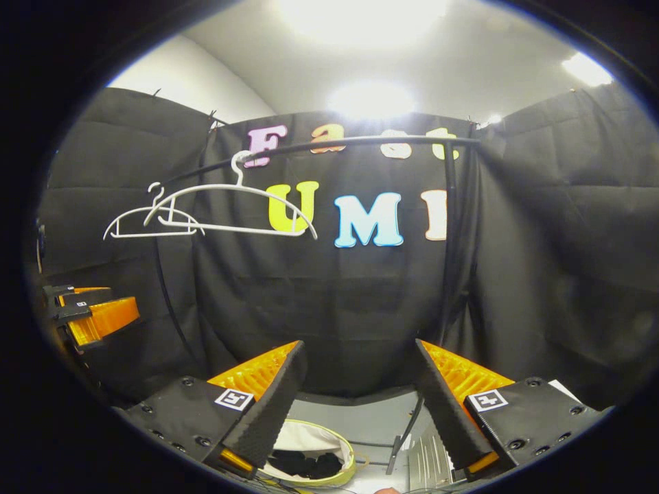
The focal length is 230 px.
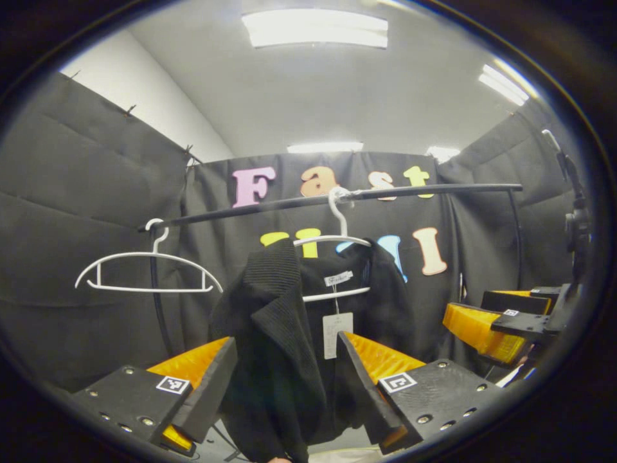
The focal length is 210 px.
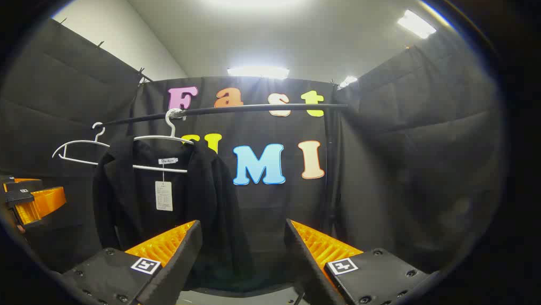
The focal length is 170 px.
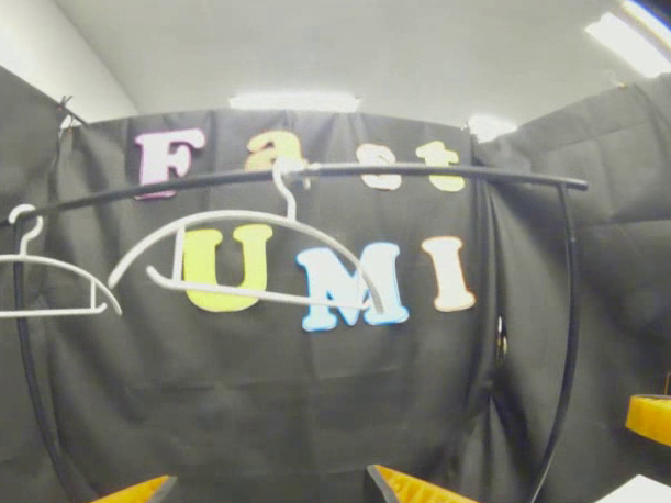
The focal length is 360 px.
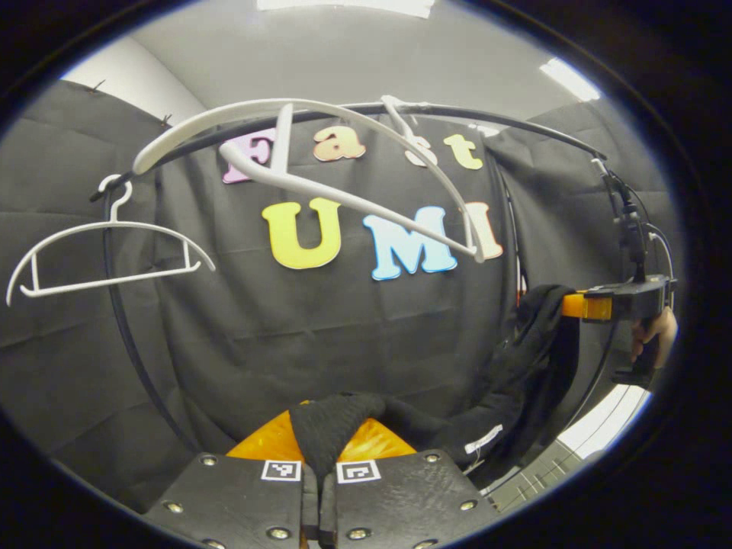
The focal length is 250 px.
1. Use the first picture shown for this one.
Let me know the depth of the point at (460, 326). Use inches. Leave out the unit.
36.9
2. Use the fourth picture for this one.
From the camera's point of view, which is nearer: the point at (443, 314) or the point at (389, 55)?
point at (443, 314)
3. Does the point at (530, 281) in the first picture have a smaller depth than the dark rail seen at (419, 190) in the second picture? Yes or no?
no
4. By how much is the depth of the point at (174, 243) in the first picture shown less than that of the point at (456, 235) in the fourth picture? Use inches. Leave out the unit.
19.0
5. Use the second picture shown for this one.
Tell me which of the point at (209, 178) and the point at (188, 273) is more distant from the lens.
point at (209, 178)
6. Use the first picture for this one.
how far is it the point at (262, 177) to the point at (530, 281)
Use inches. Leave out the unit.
58.5
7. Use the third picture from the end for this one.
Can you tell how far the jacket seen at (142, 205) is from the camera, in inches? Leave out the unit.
13.3
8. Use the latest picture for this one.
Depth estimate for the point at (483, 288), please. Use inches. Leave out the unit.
42.1
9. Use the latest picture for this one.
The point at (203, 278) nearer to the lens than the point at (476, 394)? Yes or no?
yes
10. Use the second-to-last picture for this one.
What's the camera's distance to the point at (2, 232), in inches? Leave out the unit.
29.9
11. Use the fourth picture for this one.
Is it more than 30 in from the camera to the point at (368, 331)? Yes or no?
yes
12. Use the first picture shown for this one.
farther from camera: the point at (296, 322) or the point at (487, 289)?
point at (296, 322)
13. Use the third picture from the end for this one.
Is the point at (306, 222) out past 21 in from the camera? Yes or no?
yes
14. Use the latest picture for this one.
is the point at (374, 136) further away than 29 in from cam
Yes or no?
yes
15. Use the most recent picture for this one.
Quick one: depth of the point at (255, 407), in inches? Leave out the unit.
31.2
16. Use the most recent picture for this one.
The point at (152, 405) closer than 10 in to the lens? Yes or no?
no
